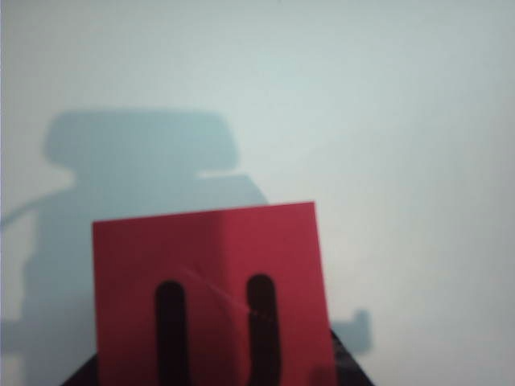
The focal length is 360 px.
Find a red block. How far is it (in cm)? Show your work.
Pixel: (240, 269)
Edges: (97, 305), (323, 294)
Size in pixels = sqrt((323 - 97)**2 + (305 - 294)**2) = 226 px
Real size ~ 5.0 cm
Distance = focal length * real size / size in pixels = 360 * 5.0 / 226 = 8.0 cm
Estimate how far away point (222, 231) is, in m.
0.082
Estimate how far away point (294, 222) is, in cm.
8.4
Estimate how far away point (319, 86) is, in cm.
16.7
